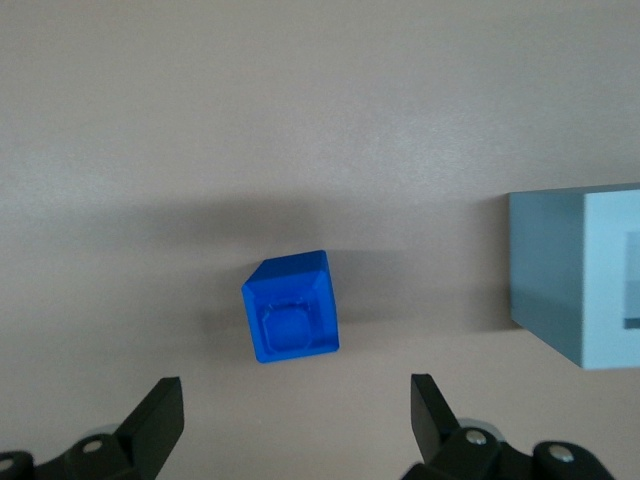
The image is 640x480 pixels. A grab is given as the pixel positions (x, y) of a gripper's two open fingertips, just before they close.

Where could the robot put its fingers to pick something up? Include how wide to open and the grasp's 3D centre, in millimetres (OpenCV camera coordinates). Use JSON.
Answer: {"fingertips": [[238, 313], [351, 293]], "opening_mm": 69, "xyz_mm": [-18, 38, 230]}

